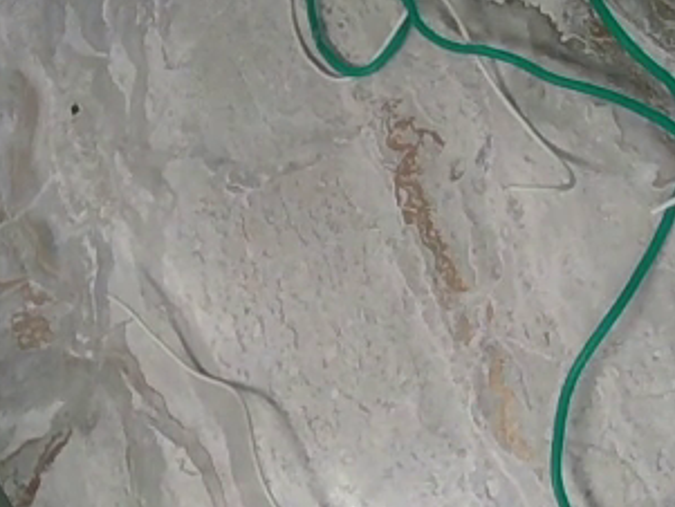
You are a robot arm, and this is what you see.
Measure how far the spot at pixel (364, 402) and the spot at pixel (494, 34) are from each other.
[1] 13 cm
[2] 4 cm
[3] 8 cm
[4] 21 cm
1
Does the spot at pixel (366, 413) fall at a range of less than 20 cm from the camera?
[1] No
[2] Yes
1
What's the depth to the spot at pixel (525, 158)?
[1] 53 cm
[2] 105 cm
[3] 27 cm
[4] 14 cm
3
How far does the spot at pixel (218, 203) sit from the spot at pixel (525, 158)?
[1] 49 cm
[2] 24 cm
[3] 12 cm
3
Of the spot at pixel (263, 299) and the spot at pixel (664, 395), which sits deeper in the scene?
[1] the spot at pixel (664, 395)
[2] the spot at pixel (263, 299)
2
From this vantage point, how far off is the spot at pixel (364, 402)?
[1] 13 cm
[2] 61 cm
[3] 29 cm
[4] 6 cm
3
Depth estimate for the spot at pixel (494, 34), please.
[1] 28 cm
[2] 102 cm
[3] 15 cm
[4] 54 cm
1
